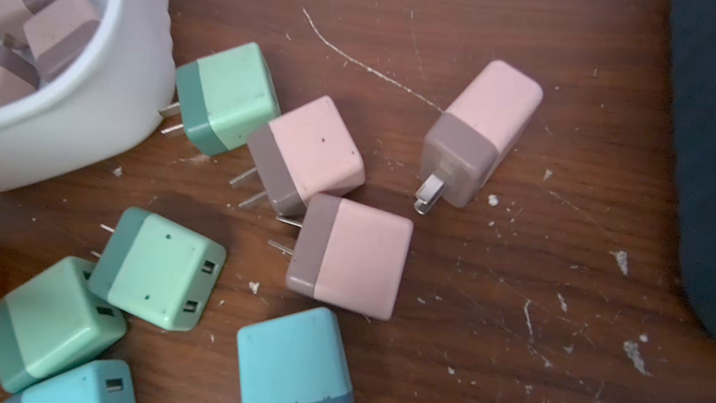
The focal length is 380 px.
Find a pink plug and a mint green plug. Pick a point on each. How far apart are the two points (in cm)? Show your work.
Pink plug: pixel (473, 135), depth ≈ 16.2 cm
Mint green plug: pixel (157, 271), depth ≈ 17.8 cm
Offset in the image plane ≈ 15.1 cm
Depth offset = 17.8 - 16.2 = 1.6 cm
Straight-line distance = √(offset in the image plane² + depth offset²) = √(15.1² + 1.6²) = 15.2 cm
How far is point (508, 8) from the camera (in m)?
0.232
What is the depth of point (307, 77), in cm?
23.7
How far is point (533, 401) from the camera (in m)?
0.163
